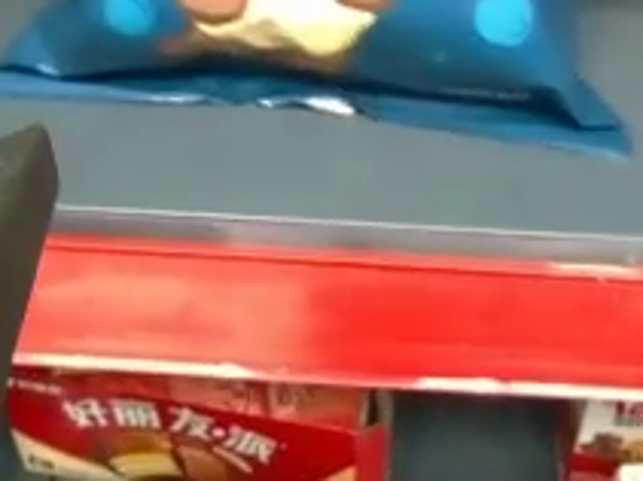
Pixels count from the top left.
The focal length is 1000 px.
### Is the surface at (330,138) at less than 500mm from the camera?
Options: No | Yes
Yes

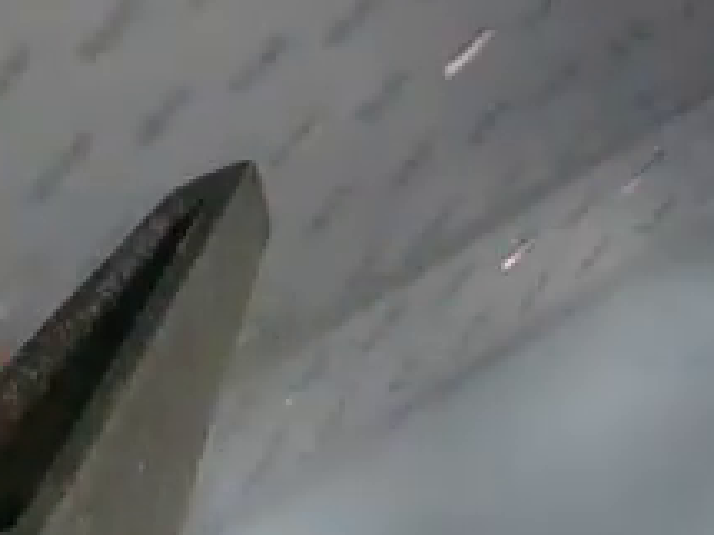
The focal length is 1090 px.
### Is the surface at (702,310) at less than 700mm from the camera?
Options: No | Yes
Yes

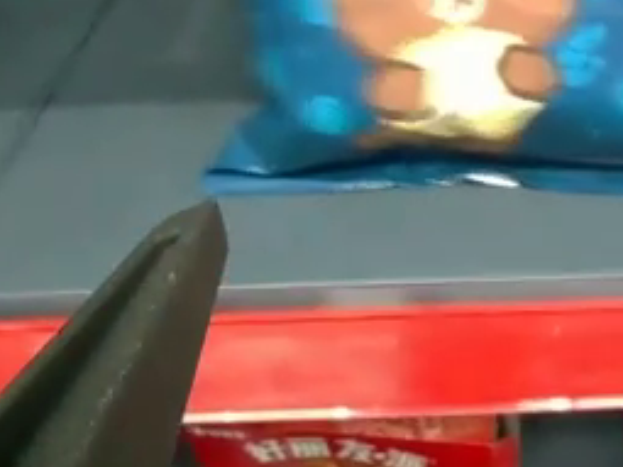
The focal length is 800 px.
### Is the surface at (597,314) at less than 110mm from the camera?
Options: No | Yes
No

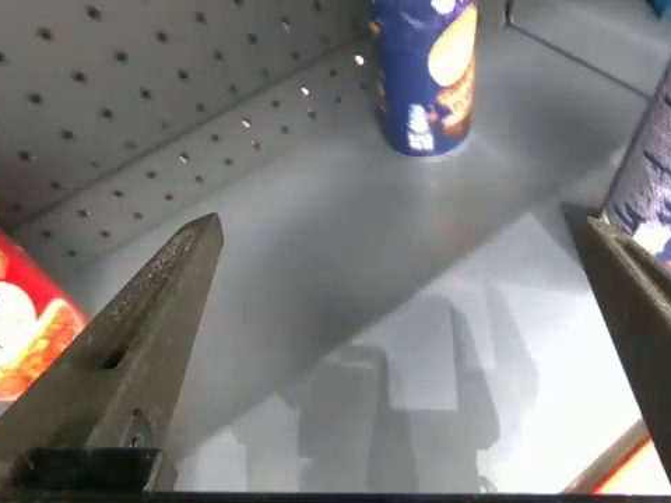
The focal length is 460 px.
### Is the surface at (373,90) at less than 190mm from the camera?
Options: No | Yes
No

